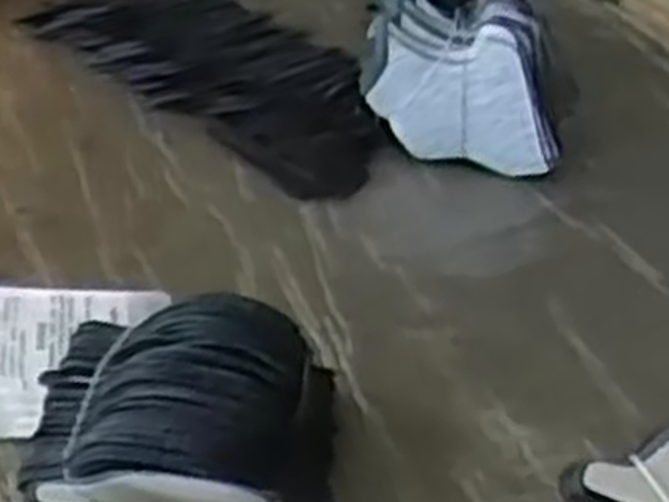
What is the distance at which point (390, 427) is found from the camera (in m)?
0.668

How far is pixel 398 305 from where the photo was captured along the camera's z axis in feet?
2.479

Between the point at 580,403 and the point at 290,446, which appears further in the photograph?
the point at 580,403

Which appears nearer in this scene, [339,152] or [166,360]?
[166,360]

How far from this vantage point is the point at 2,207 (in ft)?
2.570

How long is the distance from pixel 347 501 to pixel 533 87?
352 mm

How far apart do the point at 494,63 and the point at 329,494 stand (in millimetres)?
357

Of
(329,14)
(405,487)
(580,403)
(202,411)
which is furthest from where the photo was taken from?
(329,14)

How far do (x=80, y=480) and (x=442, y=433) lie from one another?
0.207 meters

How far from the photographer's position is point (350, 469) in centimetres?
63.2

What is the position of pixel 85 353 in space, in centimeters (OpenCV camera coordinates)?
(-12.1, 5.0, 60.0)

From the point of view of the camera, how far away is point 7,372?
62.5 cm

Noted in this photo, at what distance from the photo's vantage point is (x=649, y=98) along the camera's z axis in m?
1.043

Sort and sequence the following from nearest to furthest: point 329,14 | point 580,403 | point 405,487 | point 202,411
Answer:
1. point 202,411
2. point 405,487
3. point 580,403
4. point 329,14

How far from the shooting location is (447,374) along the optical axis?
2.334ft

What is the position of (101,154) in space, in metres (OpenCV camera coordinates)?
(-0.160, -0.066, 0.850)

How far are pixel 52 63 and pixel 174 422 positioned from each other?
19.18 inches

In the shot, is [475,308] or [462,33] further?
[462,33]

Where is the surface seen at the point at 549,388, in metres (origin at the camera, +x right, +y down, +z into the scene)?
(0.119, 0.077, 0.712)

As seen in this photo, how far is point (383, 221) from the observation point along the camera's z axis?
82.6 centimetres

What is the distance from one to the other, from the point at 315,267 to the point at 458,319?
0.094 metres

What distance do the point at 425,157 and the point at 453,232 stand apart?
85 millimetres

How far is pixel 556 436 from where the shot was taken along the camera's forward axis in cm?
67.6
